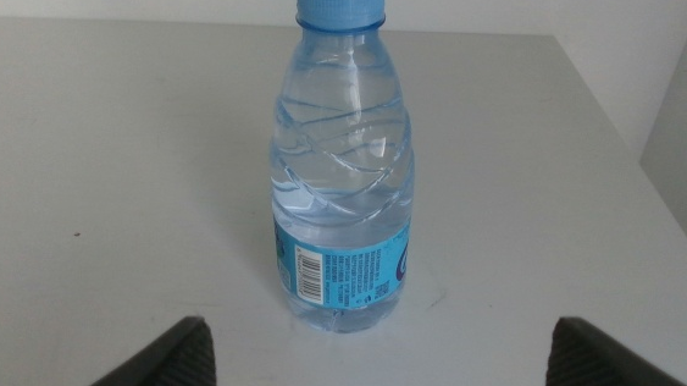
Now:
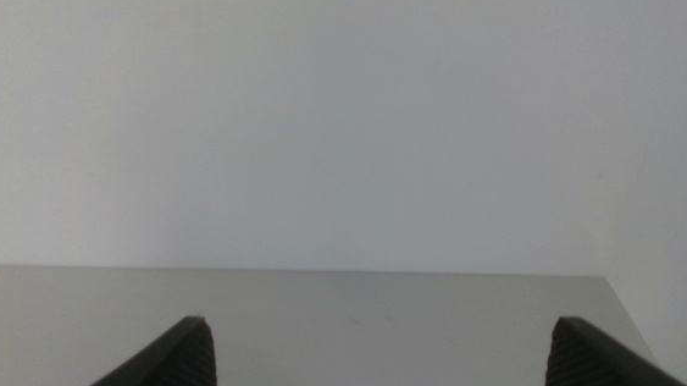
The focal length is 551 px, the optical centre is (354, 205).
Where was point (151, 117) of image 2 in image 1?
out of view
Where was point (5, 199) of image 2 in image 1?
out of view
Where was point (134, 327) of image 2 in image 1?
[77, 65]
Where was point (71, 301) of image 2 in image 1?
[6, 44]
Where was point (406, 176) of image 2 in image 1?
out of view
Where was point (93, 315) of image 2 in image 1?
[31, 55]
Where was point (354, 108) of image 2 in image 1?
out of view
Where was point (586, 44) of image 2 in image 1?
out of view
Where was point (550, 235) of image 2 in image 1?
out of view
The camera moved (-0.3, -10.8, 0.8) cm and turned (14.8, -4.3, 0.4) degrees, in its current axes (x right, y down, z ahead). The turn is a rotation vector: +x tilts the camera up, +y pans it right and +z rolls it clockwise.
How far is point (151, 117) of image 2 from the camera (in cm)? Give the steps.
Same point in image 1: out of view, so can't triangulate
Depth by eye ≈ 57.4 cm
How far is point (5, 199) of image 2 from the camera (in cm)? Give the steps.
Same point in image 1: out of view, so can't triangulate
Depth by eye ≈ 62.1 cm
